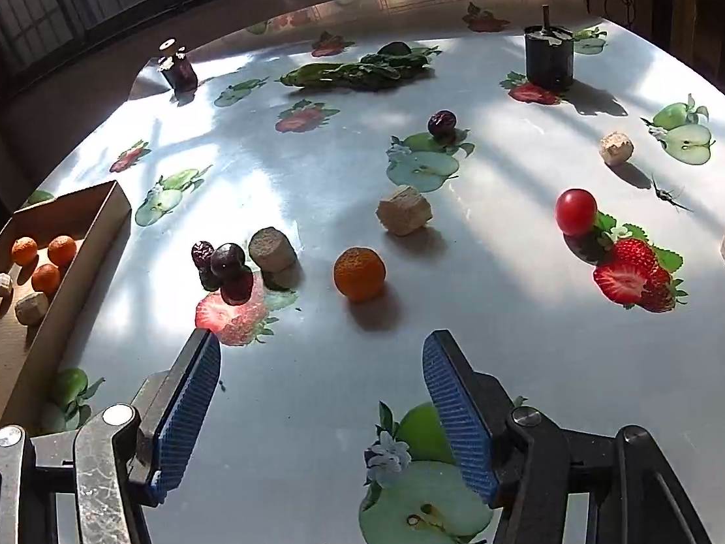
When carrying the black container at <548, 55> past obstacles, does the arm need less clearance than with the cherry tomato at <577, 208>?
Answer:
no
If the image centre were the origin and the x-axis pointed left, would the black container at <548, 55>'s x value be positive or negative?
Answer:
negative
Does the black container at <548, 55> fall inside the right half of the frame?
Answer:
yes
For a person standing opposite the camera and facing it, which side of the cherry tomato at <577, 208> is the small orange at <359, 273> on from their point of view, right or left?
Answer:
right
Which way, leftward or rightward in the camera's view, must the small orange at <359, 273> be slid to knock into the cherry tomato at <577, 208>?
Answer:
rightward
